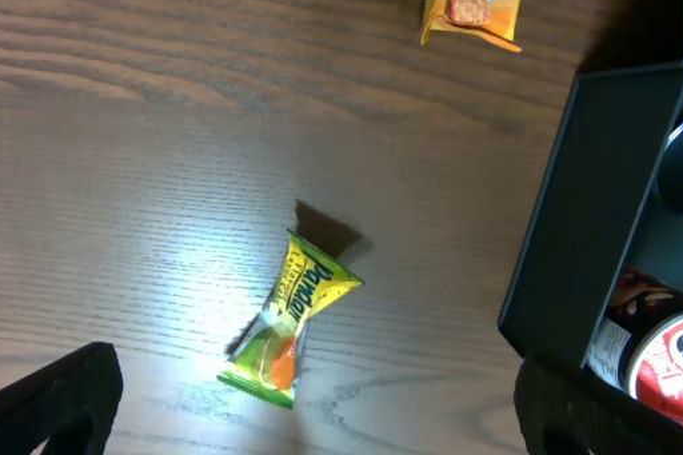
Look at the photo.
Holding the gripper still, which way must the yellow biscuit packet at column 470, row 0 be shifted, left or right as the camera sees it, to end up at the gripper?
(a) left (b) right
Answer:
(a) left
Starting at the yellow biscuit packet at column 470, row 0 in the picture, which horizontal direction leads away from the green packet at column 314, row 282, right or left?
(a) right (b) left
Answer:
(a) right
